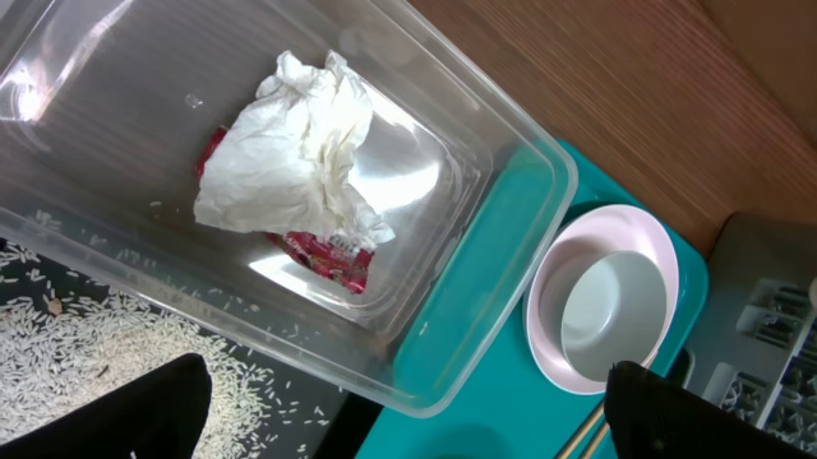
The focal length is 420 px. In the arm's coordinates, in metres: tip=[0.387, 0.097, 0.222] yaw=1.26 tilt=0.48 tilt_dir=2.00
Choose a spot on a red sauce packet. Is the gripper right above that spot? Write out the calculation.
Red sauce packet: at (338, 260)
Going straight down, the gripper lands at: (304, 243)
Error right in the picture ~ 0.022 m
Error up in the picture ~ -0.014 m
Picture right, in the arm's axes = (cos(yaw), sin(yaw)) = (cos(1.26), sin(1.26)) = (0.306, 0.952)
Picture up, in the arm's axes = (-sin(yaw), cos(yaw)) = (-0.952, 0.306)
Move = error right * picture right + error up * picture up = 0.022 * (0.306, 0.952) + (-0.014) * (-0.952, 0.306) = (0.020, 0.017) m
Target = tip + move = (0.387, 0.097) + (0.020, 0.017) = (0.407, 0.114) m
Distance to move = sqrt(0.020**2 + 0.017**2) = 0.026 m
Lined up (within 0.02 m)? 0.026 >= 0.02, so no
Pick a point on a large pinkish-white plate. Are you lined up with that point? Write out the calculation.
Large pinkish-white plate: at (617, 228)
Going straight down, the gripper lands at: (304, 243)
Error right in the picture ~ 0.295 m
Error up in the picture ~ -0.006 m (measured in the arm's xy plane; from this camera angle, the point appears above the landing spot)
Picture right, in the arm's axes = (cos(yaw), sin(yaw)) = (cos(1.26), sin(1.26)) = (0.306, 0.952)
Picture up, in the arm's axes = (-sin(yaw), cos(yaw)) = (-0.952, 0.306)
Move = error right * picture right + error up * picture up = 0.295 * (0.306, 0.952) + (-0.006) * (-0.952, 0.306) = (0.096, 0.279) m
Target = tip + move = (0.387, 0.097) + (0.096, 0.279) = (0.483, 0.376) m
Distance to move = sqrt(0.096**2 + 0.279**2) = 0.295 m
Lined up (within 0.02 m)? 0.295 >= 0.02, so no
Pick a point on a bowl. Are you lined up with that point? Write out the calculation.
Bowl: at (614, 316)
Going straight down, the gripper lands at: (304, 243)
Error right in the picture ~ 0.300 m
Error up in the picture ~ -0.095 m
Picture right, in the arm's axes = (cos(yaw), sin(yaw)) = (cos(1.26), sin(1.26)) = (0.306, 0.952)
Picture up, in the arm's axes = (-sin(yaw), cos(yaw)) = (-0.952, 0.306)
Move = error right * picture right + error up * picture up = 0.300 * (0.306, 0.952) + (-0.095) * (-0.952, 0.306) = (0.182, 0.257) m
Target = tip + move = (0.387, 0.097) + (0.182, 0.257) = (0.569, 0.354) m
Distance to move = sqrt(0.182**2 + 0.257**2) = 0.315 m
Lined up (within 0.02 m)? 0.315 >= 0.02, so no
